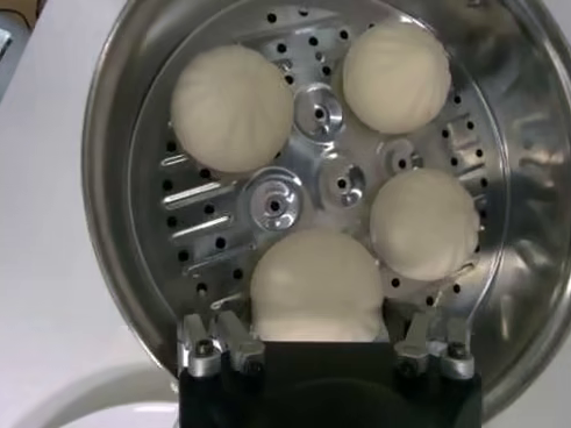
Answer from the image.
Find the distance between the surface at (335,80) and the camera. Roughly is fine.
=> About 27 centimetres from the camera.
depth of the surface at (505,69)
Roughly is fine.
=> It's 25 centimetres away.
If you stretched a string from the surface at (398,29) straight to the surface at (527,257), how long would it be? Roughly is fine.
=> Best guess: 17 centimetres.
